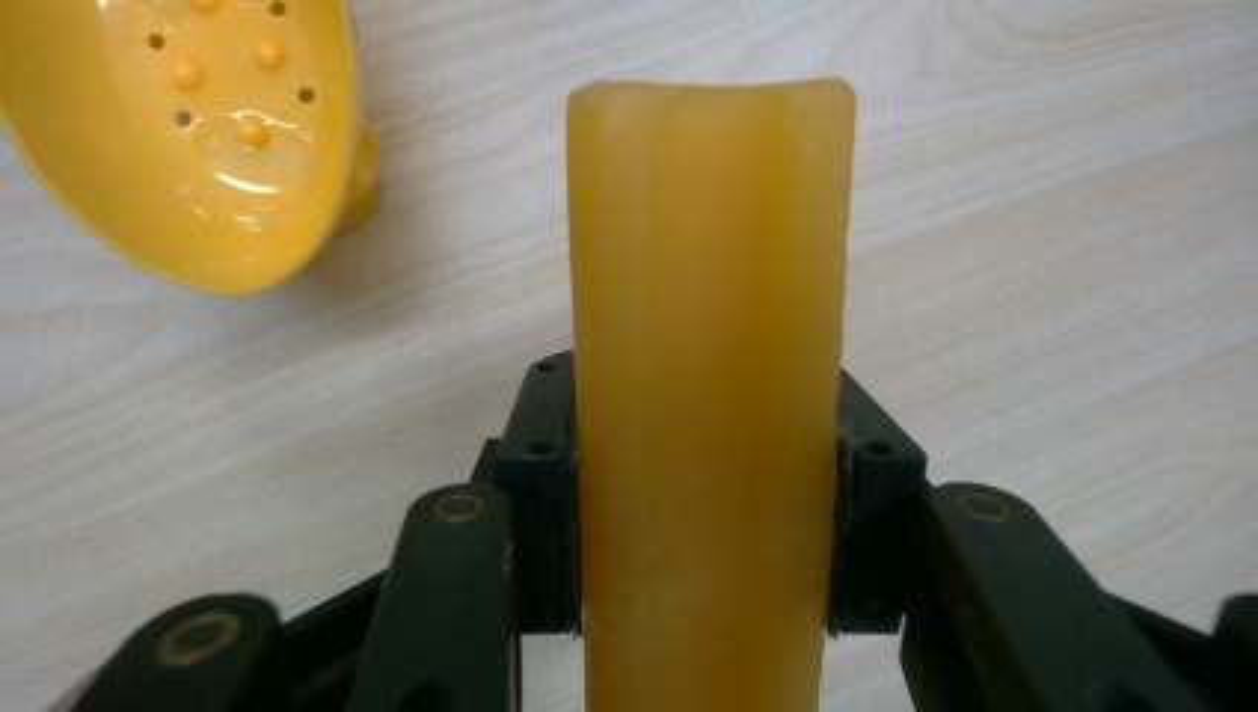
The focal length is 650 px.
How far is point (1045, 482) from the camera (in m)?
0.239
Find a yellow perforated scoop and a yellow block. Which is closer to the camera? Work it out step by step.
Yellow perforated scoop: at (182, 102), depth ≈ 16.5 cm
Yellow block: at (710, 170), depth ≈ 6.7 cm
Compare the depths: 6.7 < 16.5
Answer: yellow block
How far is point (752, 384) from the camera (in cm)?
7.3
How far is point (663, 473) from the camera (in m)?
0.076
